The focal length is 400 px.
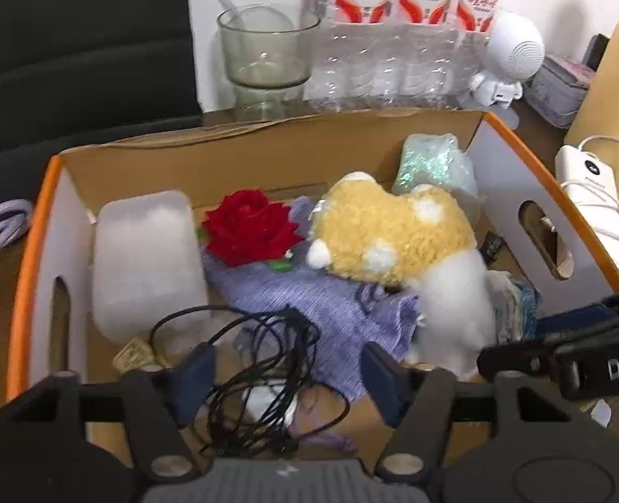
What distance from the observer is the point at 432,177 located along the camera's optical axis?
0.842ft

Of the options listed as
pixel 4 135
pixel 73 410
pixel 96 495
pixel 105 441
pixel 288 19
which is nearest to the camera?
pixel 96 495

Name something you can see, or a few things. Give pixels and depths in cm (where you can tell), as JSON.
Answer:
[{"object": "clear plastic case", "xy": [145, 259]}, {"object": "green shiny wad", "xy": [434, 163], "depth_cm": 25.9}, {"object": "purple cloth", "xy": [317, 301], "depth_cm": 22.5}, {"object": "glass", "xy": [265, 42]}, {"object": "yellow-and-white plush", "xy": [392, 232], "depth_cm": 20.5}, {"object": "black bag", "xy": [26, 5], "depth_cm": 15.5}]

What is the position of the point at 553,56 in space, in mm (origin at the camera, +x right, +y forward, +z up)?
(337, 417, 264)

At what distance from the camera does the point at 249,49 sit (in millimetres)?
279

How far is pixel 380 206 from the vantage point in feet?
0.678

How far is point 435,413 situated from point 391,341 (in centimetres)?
13.1

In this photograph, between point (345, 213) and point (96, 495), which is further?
point (345, 213)

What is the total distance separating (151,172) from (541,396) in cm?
24.7

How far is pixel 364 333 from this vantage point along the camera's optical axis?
0.696 ft

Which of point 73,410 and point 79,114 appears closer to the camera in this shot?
point 73,410

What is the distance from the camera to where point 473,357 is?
0.195 meters

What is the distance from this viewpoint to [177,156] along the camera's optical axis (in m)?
0.243

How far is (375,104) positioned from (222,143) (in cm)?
21.3

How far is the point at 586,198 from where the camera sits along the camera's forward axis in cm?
28.8

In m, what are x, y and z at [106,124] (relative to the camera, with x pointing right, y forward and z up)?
(-0.140, 0.239, 0.089)

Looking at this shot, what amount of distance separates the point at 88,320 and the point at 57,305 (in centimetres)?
3.8

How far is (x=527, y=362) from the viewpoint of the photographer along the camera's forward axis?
141mm
